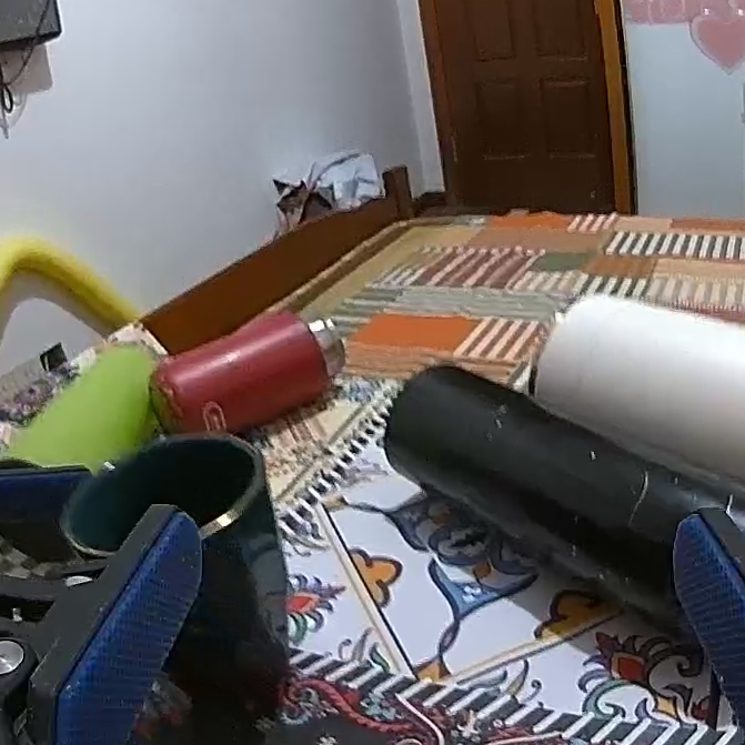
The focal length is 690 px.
1. Width across the red bottle at (277, 363), please.
6.2 centimeters.
2. Estimate the distance between the camera and the red bottle at (277, 363).
42.7 centimeters.
